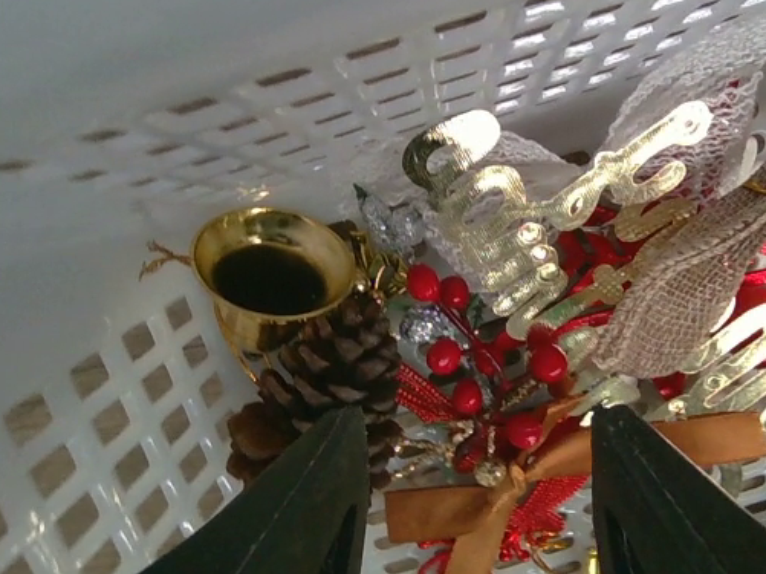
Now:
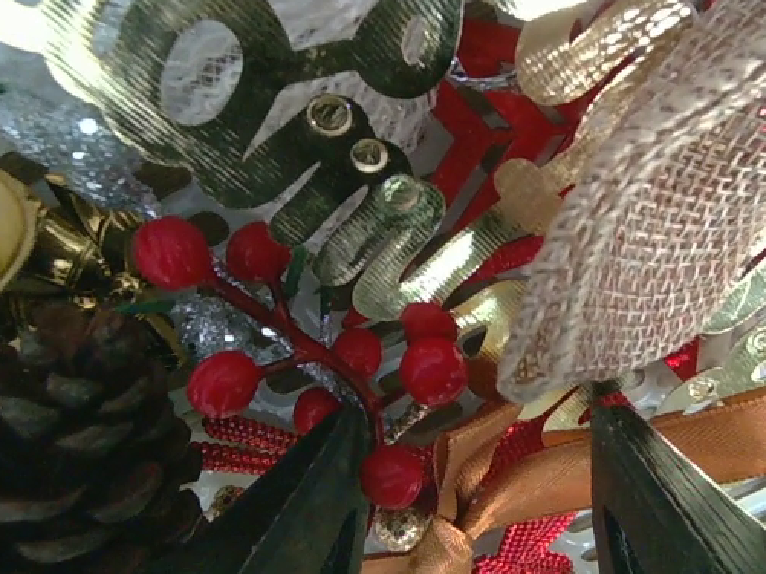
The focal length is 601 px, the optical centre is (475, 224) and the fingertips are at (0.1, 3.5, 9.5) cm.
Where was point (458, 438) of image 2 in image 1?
[548, 411]
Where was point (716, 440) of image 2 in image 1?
[682, 439]
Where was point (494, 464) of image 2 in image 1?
[548, 438]
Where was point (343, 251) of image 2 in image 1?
[512, 298]
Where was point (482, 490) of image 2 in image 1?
[537, 453]
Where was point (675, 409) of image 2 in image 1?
[659, 418]
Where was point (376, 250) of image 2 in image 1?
[528, 299]
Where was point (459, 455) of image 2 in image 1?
[546, 422]
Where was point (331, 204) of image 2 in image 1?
[516, 274]
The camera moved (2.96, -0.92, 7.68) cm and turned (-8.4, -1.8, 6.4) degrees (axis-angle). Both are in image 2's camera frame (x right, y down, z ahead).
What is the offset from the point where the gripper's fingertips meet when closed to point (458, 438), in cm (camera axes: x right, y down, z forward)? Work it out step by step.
In image 1: (548, 411)
Lens distortion: small
With the camera's turn undone = (548, 411) rotated by (8.4, 1.8, -6.4) degrees = (580, 309)
Disparity in y = 309 - 438 = -129 px
Pixels from centre = 309 - 224 = 85 px
Depth = (focal length × move down - pixels from centre × move ahead) / disparity = (601 × (-0.92) - 85 × 7.68) / (-129) = (-552.92 - 652.8) / (-129) = -1205.72 / (-129) = 9.3 cm
Right of the camera = (x - centre x) × depth / focal length = (458 - 475) × 9.3 / 601 = -0.3 cm
Down from the camera = (y - centre y) × depth / focal length = (438 - 224) × 9.3 / 601 = 3.3 cm
From the fingertips = (right, down, depth) - fingertips = (-0.3, 3.3, 9.3) - (0.1, 3.5, 9.5) = (-0.4, -0.2, -0.2) cm
Between the fingers? yes
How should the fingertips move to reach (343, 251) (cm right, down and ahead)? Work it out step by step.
In image 1: (512, 298)
Lens distortion: small
With the camera's turn undone = (512, 298) rotated by (8.4, 1.8, -6.4) degrees = (534, 204)
Disparity in x = 534 - 343 = 191 px
Pixels from centre = 534 - 475 = 59 px
Depth = (focal length × move right - pixels from centre × move ahead) / disparity = (601 × 2.96 - 59 × 7.68) / 191 = (1778.96 - 453.12) / 191 = 1325.84 / 191 = 6.9 cm
Right of the camera = (x - centre x) × depth / focal length = (343 - 475) × 6.9 / 601 = -1.5 cm
Down from the camera = (y - centre y) × depth / focal length = (251 - 224) × 6.9 / 601 = 0.3 cm
From the fingertips = (right, down, depth) - fingertips = (-1.5, 0.3, 6.9) - (0.1, 3.5, 9.5) = (-1.6, -3.2, -2.6) cm
Between the fingers? no
